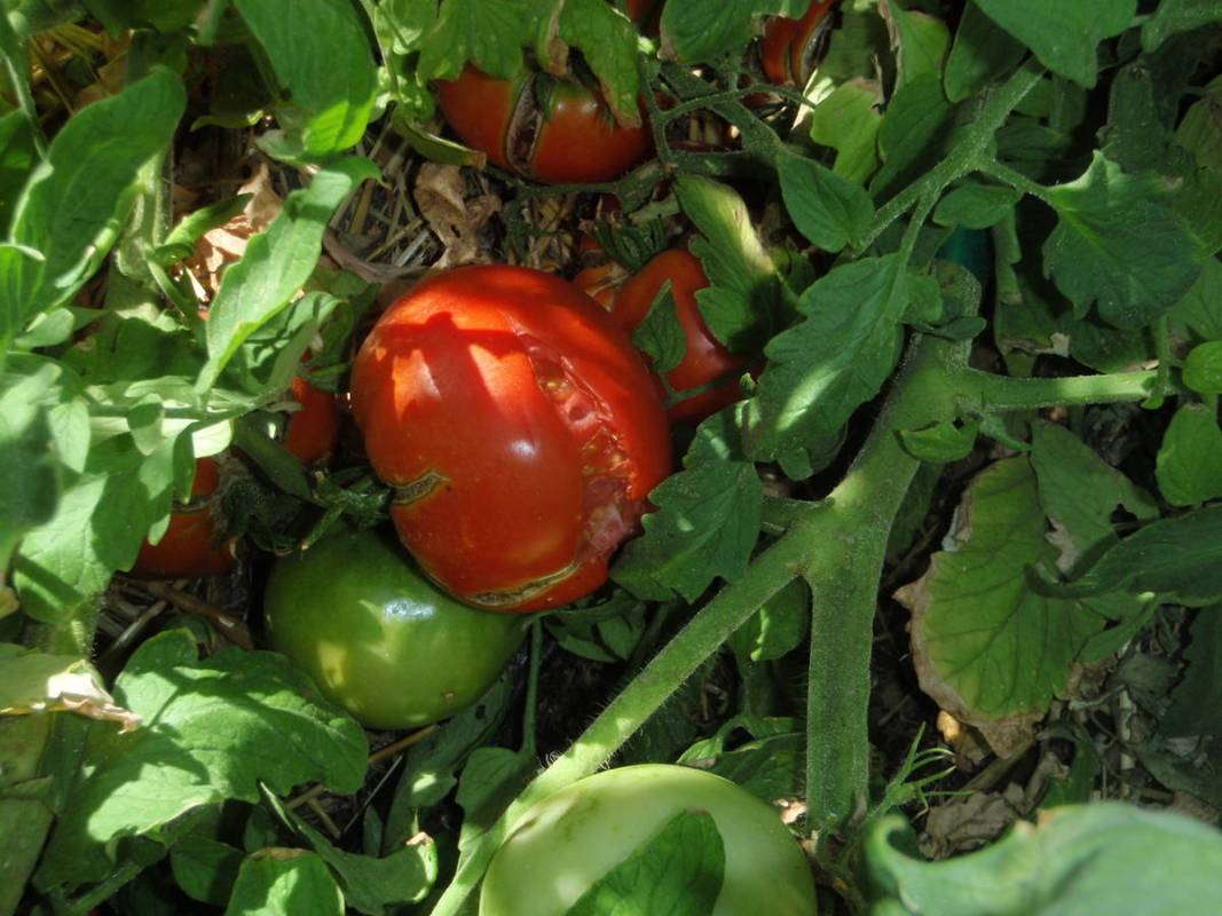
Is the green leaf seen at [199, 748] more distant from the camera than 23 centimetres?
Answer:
yes
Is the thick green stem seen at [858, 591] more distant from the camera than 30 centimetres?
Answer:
yes
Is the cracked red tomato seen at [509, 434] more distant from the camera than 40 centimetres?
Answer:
yes
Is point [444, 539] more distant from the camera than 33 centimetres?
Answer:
yes
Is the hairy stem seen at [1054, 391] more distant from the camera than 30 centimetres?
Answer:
yes
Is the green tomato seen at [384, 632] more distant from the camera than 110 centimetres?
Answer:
no
